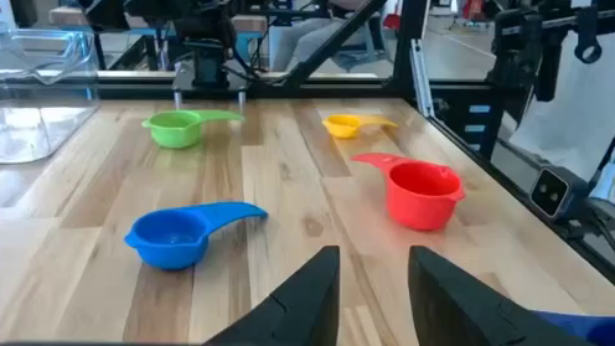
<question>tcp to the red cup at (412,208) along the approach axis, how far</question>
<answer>Roughly 27.0 cm.</answer>
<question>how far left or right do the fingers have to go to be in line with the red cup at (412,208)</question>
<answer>Roughly 5.7 cm to the right.</answer>
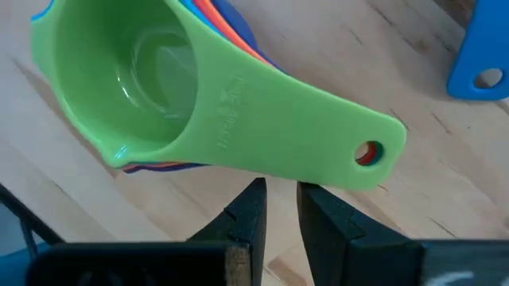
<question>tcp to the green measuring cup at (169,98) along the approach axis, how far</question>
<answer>Roughly 2.8 cm.</answer>
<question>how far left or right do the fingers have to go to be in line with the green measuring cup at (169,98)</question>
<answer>Roughly 5.4 cm to the left.</answer>
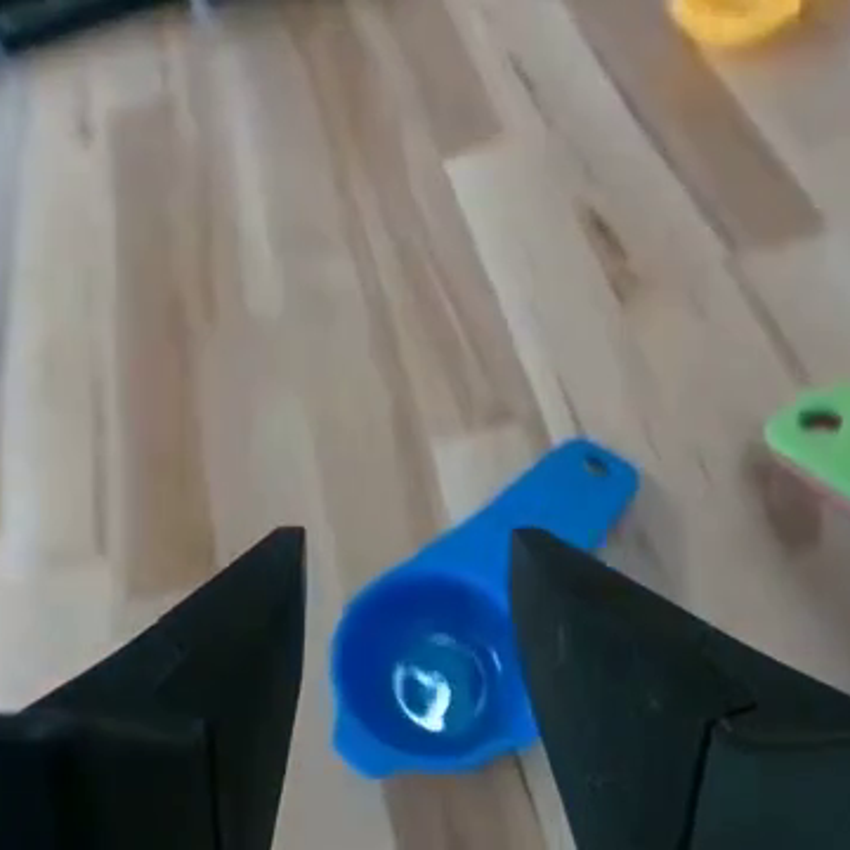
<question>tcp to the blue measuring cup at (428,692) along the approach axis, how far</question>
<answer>Roughly 9.4 cm.</answer>
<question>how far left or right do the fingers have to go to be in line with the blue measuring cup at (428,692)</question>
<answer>Roughly 1.4 cm to the right.</answer>
